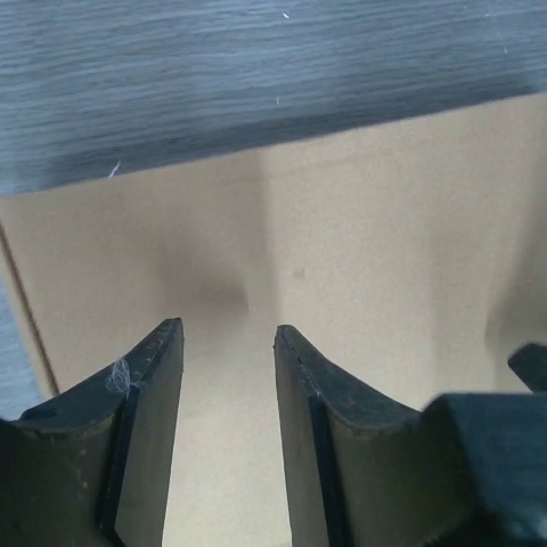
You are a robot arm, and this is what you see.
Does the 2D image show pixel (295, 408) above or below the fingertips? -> below
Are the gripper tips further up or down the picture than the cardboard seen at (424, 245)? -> down
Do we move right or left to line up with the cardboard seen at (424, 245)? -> right
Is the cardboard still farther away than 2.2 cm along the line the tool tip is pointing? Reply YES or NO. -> YES
